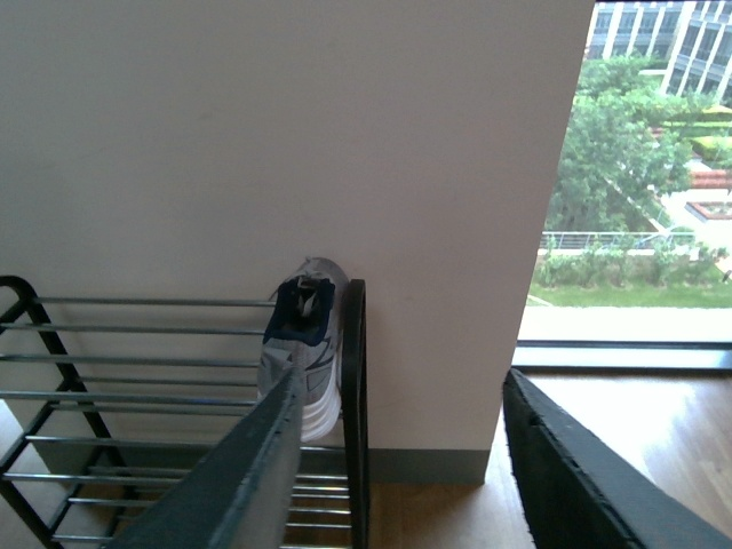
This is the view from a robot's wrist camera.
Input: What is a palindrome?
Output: A palindrome is a word or phrase that reads the same forwards and backwards.
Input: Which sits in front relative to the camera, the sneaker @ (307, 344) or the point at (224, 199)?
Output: the sneaker @ (307, 344)
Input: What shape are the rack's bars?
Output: Long, thin and straight
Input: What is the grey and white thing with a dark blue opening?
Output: It is a sneaker.
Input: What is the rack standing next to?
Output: A plain wall
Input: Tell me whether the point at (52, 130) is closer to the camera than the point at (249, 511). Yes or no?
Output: no
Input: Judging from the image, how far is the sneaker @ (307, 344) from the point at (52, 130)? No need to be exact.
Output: roughly 412 millimeters
